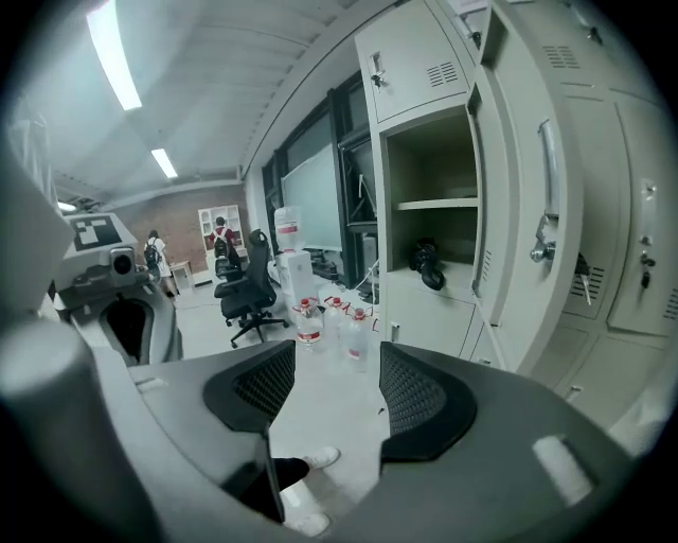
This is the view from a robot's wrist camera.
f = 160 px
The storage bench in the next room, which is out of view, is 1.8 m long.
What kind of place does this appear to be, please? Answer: It appears to be an indoor office or lab with lockers.
Which is nearer to us in this shot, pixel <461, 162> or pixel <242, 140>? Answer: pixel <461, 162>
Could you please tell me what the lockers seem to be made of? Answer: Painted metal
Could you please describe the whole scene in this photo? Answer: A wide, fisheye view looks past two gripper fingers with dark textured pads into a room with a pale floor. On the right are light-coloured metal lockers, one of them open with a black object on a shelf, and further back are a water dispenser, large clear bottles and a black office chair. Two people stand in the background near a white shelving unit.
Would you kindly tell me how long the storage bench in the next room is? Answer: The storage bench is 1.8 m long.
I want to know how far the point at pixel <429, 263> is from the camera. A rough figure will do. Answer: 41 cm
